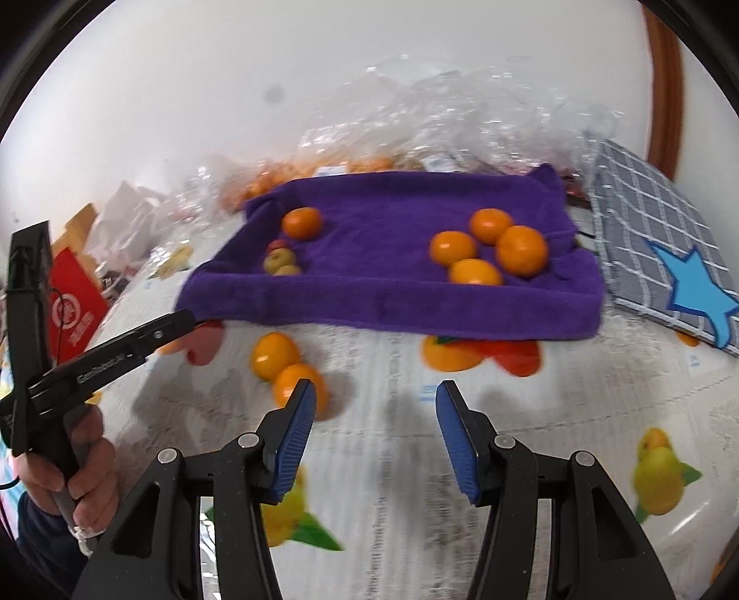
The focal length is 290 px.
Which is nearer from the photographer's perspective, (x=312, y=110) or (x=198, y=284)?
(x=198, y=284)

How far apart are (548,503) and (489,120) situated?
16.86 inches

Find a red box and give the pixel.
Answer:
(74, 304)

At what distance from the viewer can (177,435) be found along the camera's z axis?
155mm

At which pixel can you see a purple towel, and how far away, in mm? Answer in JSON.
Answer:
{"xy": [392, 231], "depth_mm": 281}

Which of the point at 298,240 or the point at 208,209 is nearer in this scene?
the point at 298,240

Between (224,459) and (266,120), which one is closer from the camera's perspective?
(224,459)

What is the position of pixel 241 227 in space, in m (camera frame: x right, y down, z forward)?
(-0.145, -0.093, 0.274)

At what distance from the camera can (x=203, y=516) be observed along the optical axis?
0.114 m

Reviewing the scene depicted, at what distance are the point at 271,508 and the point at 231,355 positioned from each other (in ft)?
0.406

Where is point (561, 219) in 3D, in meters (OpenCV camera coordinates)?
(0.179, -0.090, 0.219)

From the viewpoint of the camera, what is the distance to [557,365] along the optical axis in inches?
6.25

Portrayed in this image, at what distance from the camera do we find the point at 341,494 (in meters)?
0.127

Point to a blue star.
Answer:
(661, 249)

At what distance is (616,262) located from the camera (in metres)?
0.181

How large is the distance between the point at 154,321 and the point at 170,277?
7.82 inches

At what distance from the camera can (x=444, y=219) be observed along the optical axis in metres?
0.286

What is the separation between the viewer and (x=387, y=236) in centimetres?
27.6

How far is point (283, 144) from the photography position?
439mm

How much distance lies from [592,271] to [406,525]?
20.8cm
